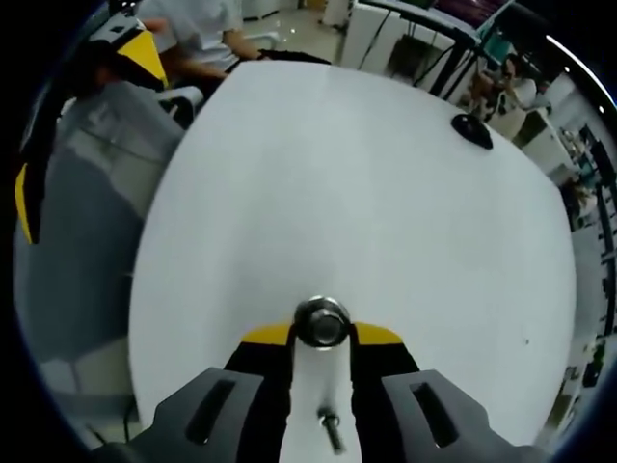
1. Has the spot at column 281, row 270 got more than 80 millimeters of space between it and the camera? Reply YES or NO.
YES
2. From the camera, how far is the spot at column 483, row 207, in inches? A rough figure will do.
9 inches.
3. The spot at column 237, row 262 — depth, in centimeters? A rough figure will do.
17 centimeters or so.
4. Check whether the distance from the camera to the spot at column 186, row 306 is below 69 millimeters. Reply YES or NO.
NO
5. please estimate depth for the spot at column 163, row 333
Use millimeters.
The depth is 142 millimeters.
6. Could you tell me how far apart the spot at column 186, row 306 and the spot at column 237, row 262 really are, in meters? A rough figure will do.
Estimated: 0.07 meters.
